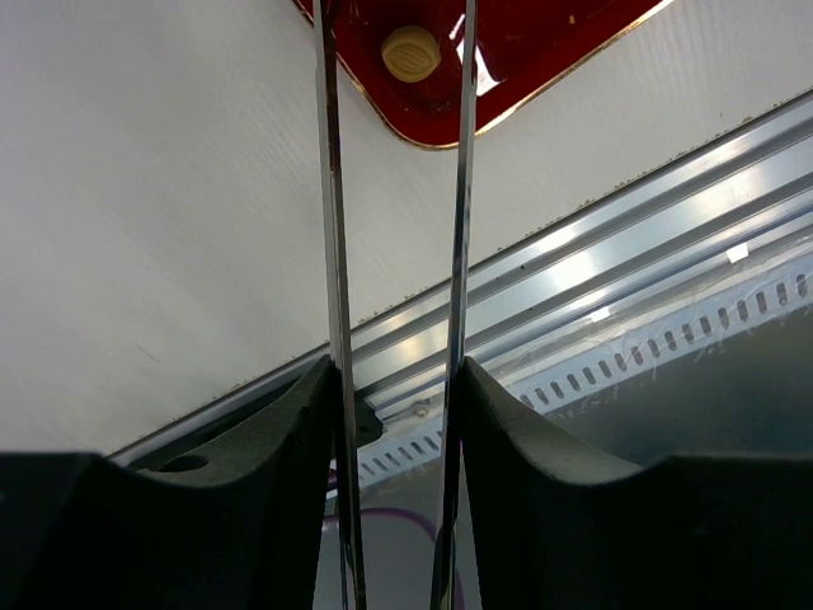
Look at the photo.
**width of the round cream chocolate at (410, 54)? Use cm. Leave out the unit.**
2

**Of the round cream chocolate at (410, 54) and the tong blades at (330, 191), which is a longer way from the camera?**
tong blades

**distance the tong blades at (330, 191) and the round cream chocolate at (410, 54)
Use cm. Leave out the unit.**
8

